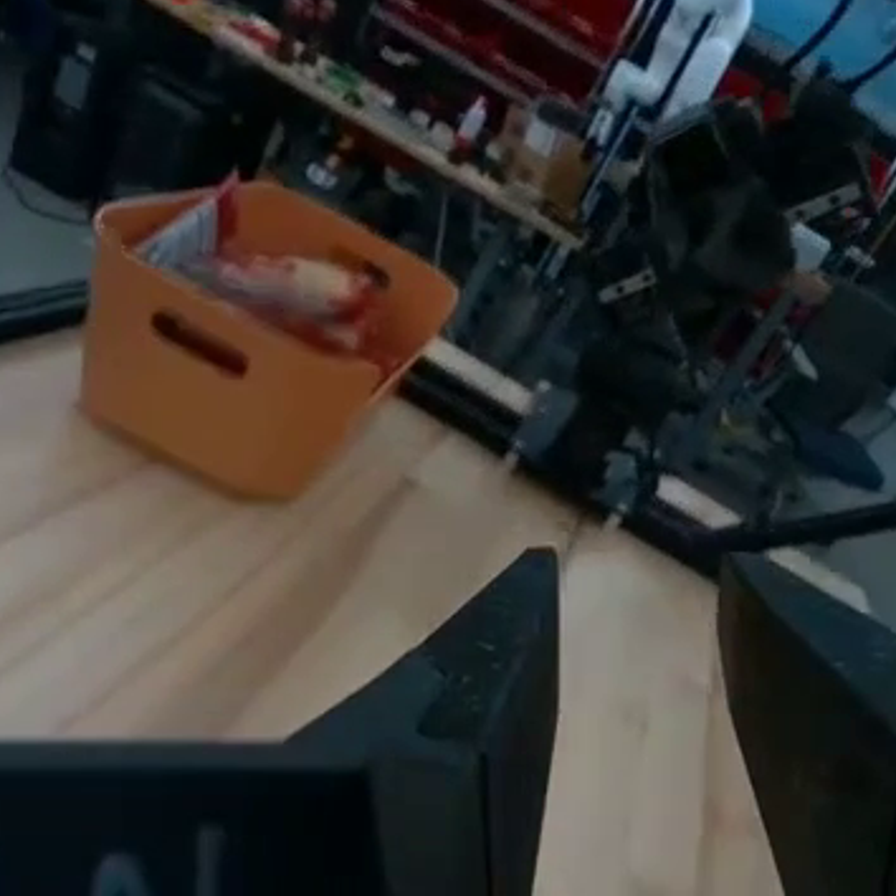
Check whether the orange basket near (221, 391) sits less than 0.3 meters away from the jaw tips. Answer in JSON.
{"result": false}
